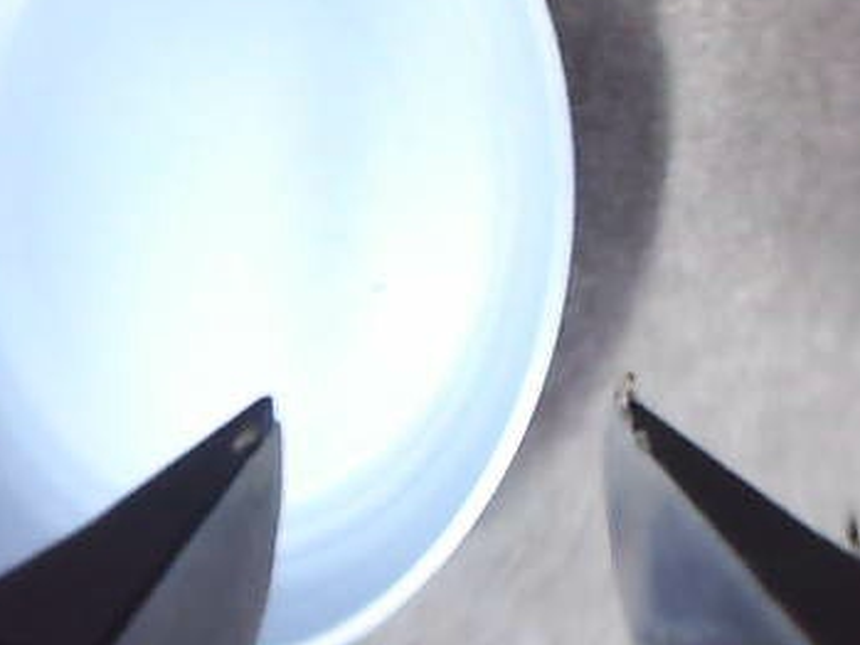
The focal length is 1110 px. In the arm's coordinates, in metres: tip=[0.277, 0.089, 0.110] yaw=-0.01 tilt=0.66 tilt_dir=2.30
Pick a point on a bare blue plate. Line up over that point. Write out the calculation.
Bare blue plate: at (168, 151)
Spot straight below the gripper: (685, 416)
Error right in the image: about -0.124 m
Error up in the image: about 0.057 m
Image right, in the arm's axes = (cos(yaw), sin(yaw)) = (cos(-0.01), sin(-0.01)) = (1.000, -0.010)
Image up, in the arm's axes = (-sin(yaw), cos(yaw)) = (0.010, 1.000)
Move = error right * image right + error up * image up = -0.124 * (1.000, -0.010) + 0.057 * (0.010, 1.000) = (-0.123, 0.058) m
Target = tip + move = (0.277, 0.089) + (-0.123, 0.058) = (0.154, 0.147) m
Distance to move = sqrt((-0.123)^2 + 0.058^2) = 0.136 m
Lined up before moving (within 0.02 m)? 0.136 >= 0.02, so no
